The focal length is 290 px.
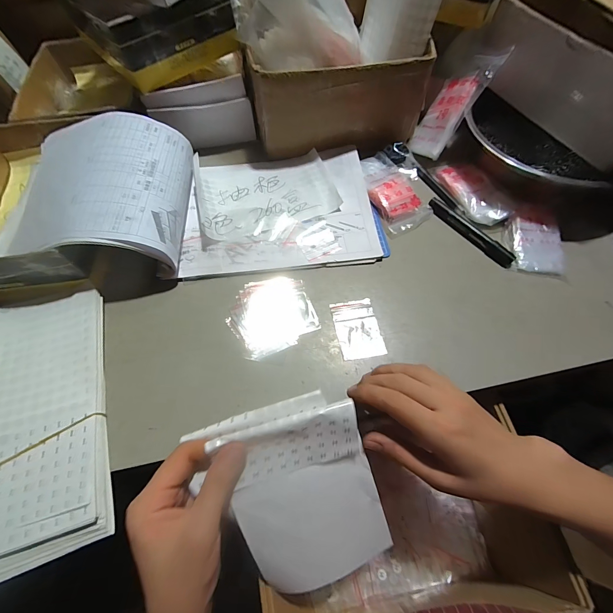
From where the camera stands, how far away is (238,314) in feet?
1.127

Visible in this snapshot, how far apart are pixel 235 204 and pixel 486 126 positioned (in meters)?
0.423

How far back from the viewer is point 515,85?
1.330 ft

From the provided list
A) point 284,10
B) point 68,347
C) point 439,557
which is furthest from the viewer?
point 284,10

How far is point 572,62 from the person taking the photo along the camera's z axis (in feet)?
1.122

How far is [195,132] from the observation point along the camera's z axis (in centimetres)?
47.1

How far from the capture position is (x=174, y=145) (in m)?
0.407

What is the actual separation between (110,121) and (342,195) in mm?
325

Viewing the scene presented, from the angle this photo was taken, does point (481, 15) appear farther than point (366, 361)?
Yes

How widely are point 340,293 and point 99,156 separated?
340mm

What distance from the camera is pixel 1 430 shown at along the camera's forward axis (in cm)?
27.6

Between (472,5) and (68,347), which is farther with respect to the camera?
(472,5)

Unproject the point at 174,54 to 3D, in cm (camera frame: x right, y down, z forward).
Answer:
(-18.6, -35.5, 41.3)

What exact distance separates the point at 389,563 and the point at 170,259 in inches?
17.55

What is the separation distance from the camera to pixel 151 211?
1.113 feet

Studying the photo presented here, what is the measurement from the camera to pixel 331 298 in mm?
353

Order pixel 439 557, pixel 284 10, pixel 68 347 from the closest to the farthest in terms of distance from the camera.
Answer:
pixel 68 347
pixel 439 557
pixel 284 10

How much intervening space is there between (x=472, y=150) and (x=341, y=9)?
10.61 inches

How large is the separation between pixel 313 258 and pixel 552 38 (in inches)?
15.36

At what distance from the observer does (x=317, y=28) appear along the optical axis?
396 millimetres

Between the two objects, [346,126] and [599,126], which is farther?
[346,126]

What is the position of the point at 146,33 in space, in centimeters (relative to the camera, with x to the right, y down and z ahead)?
(-20.7, -35.3, 38.0)

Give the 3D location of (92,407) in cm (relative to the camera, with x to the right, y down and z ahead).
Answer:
(-20.9, 9.8, 28.7)
